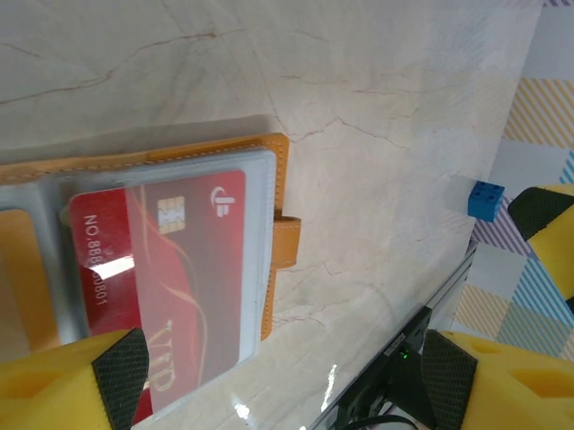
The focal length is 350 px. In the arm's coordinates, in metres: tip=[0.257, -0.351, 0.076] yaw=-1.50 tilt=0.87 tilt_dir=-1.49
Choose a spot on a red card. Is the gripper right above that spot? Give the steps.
Red card: pixel (170, 269)
Going straight down, the gripper lands at: (186, 285)
Gap right in the image ≈ -0.004 m
Gap up in the image ≈ 0.008 m
Image right, in the arm's axes = (cos(yaw), sin(yaw)) = (cos(-1.50), sin(-1.50)) = (0.071, -0.997)
Image up, in the arm's axes = (-sin(yaw), cos(yaw)) = (0.997, 0.071)
Move = gap right × image right + gap up × image up = -0.004 × (0.071, -0.997) + 0.008 × (0.997, 0.071) = (0.008, 0.005) m
Target = tip + move = (0.257, -0.351) + (0.008, 0.005) = (0.265, -0.346) m
Distance to move = √(0.008² + 0.005²) = 0.009 m
Lined up (within 0.02 m)? 0.009 < 0.02, so yes
